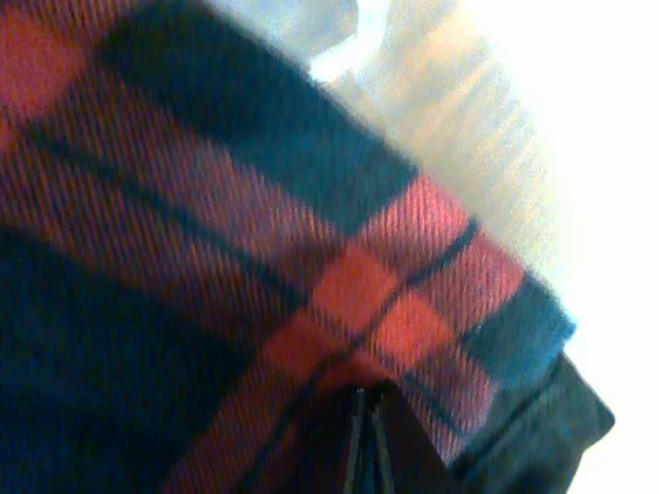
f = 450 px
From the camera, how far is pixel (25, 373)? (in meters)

Roughly 0.12 m.

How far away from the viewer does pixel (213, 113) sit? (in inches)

Looks like 5 in.

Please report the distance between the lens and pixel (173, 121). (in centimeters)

Approximately 12 cm.

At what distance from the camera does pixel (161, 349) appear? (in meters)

That's 0.12 m.

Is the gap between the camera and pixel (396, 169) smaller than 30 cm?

Yes

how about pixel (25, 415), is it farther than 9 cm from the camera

Yes

